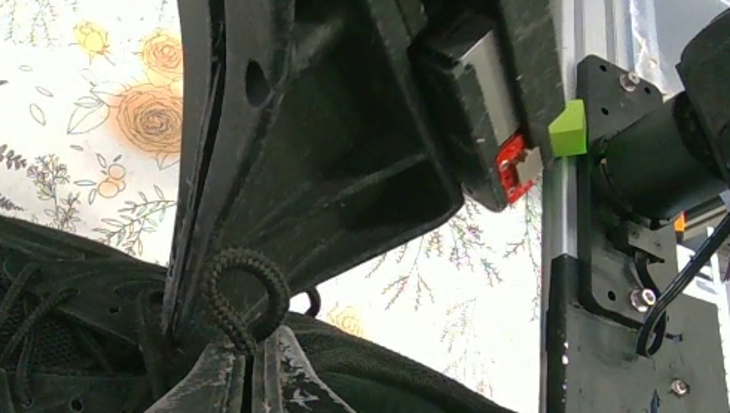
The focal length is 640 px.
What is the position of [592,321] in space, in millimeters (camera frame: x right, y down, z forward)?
(129, 68, 388)

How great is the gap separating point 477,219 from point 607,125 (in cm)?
13.8

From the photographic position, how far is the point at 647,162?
0.410 meters

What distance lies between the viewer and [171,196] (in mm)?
301

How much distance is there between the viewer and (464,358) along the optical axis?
339mm

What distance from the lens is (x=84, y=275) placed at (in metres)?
0.195

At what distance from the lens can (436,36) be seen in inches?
4.80

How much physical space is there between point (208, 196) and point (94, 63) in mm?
218

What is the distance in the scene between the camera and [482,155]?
0.455 feet

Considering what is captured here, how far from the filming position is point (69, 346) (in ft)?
0.582

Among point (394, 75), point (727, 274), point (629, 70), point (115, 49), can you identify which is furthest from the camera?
point (629, 70)

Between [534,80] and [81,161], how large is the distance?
0.226 meters

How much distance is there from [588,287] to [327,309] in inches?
6.53

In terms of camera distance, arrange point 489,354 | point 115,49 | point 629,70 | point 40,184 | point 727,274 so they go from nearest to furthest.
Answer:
1. point 40,184
2. point 115,49
3. point 489,354
4. point 727,274
5. point 629,70

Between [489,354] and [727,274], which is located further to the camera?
[727,274]

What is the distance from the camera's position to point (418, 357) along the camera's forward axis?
1.069 ft

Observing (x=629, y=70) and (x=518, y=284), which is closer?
(x=518, y=284)

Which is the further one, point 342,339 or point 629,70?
point 629,70

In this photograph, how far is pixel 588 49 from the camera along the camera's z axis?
0.513m

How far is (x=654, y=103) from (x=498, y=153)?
1.351 feet

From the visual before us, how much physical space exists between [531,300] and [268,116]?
29.0cm

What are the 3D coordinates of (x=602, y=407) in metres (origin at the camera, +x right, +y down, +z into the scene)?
(0.128, 0.111, 0.363)

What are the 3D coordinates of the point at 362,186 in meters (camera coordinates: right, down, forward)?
(-0.001, -0.004, 0.147)
